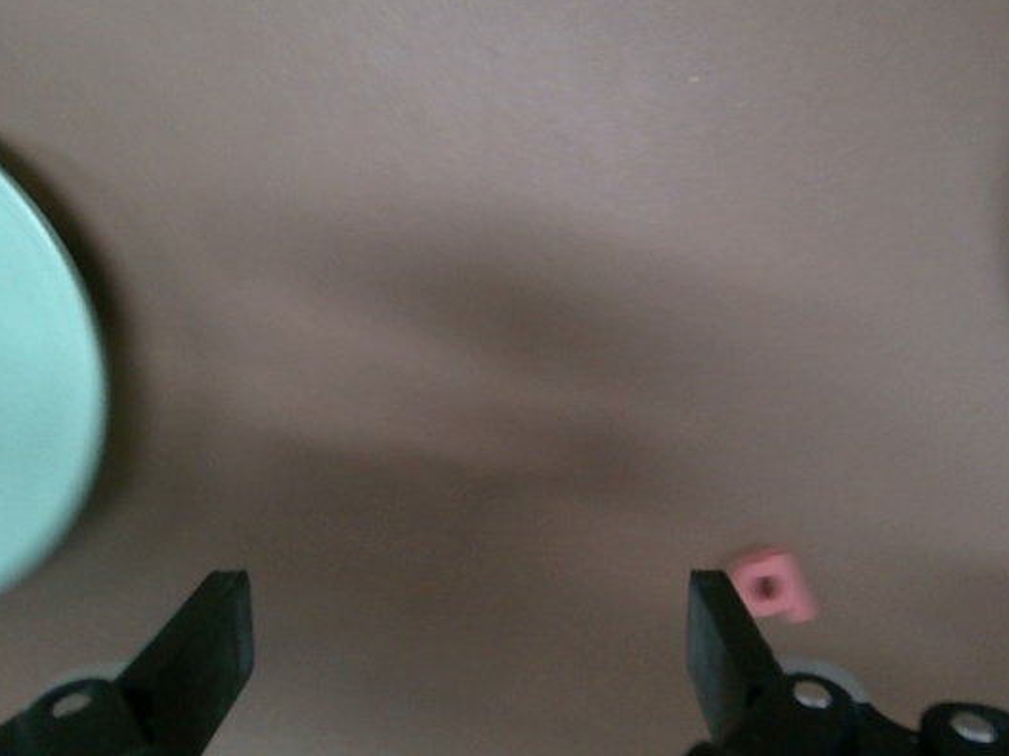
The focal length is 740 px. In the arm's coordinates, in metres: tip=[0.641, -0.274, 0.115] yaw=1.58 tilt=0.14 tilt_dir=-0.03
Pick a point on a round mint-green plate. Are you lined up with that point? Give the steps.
Round mint-green plate: pixel (0, 340)
Spot straight below the gripper: (492, 397)
Gap right in the image ≈ -0.183 m
Gap up in the image ≈ 0.027 m
Image right, in the arm's axes = (cos(yaw), sin(yaw)) = (cos(1.58), sin(1.58)) = (-0.009, 1.000)
Image up, in the arm's axes = (-sin(yaw), cos(yaw)) = (-1.000, -0.009)
Move = gap right × image right + gap up × image up = -0.183 × (-0.009, 1.000) + 0.027 × (-1.000, -0.009) = (-0.025, -0.183) m
Goal = tip + move = (0.641, -0.274) + (-0.025, -0.183) = (0.616, -0.457) m
Distance to move = √((-0.025)² + (-0.183)²) = 0.185 m
Lined up (within 0.02 m)? 0.185 ≥ 0.02, so no
